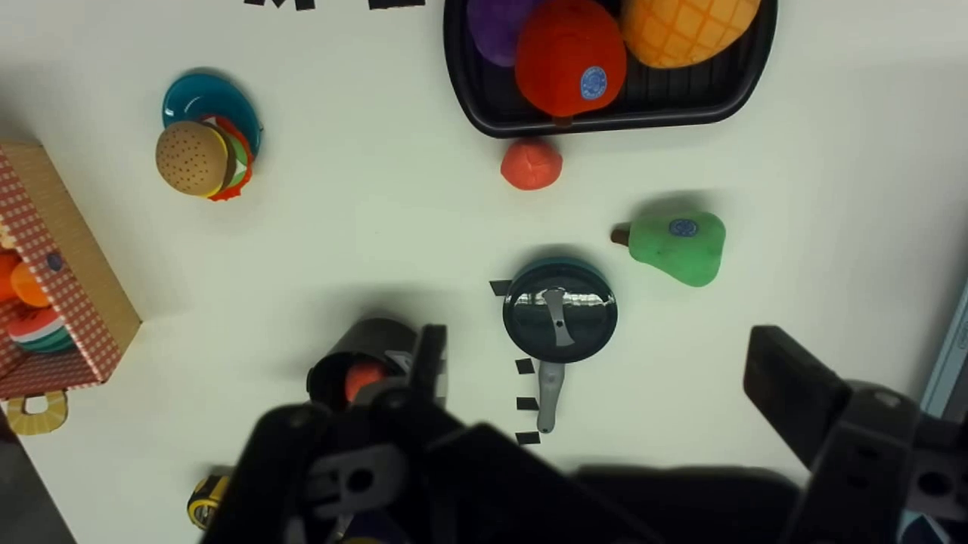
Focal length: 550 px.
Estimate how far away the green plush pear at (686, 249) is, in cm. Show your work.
True size ~ 7.9 cm
Edges: (628, 249), (722, 249)
Size in pixels = 722 - 628 = 94 px
Distance from the camera = focal length * true size / size in pixels = 550 * 7.9 / 94 = 46.2 cm
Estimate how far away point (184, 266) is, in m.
0.616
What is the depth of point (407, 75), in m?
0.499
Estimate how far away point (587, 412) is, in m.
0.639
